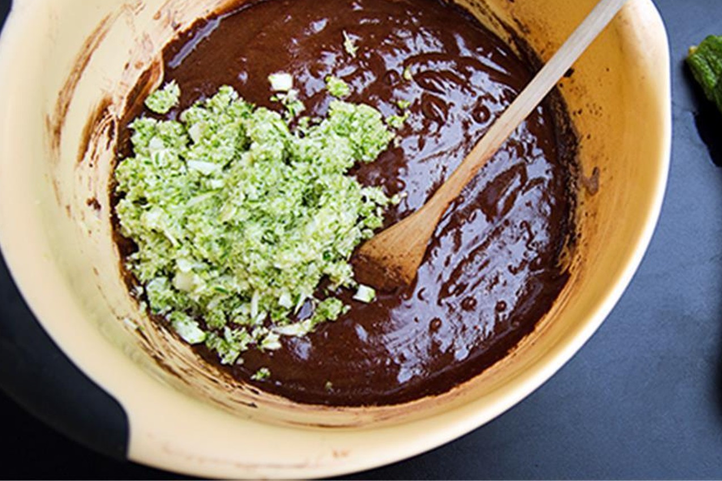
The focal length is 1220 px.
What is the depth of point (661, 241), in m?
0.59
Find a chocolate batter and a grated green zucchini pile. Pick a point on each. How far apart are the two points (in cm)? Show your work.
Chocolate batter: pixel (439, 132), depth ≈ 55.3 cm
Grated green zucchini pile: pixel (249, 215), depth ≈ 51.5 cm
Difference across the image ≈ 8.9 cm
Depth difference = 55.3 - 51.5 = 3.8 cm
Distance = sqrt(difference across the image^2 + depth difference^2) = sqrt(8.9^2 + 3.8^2) = 9.7 cm
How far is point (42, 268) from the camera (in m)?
0.47
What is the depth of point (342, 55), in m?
0.57
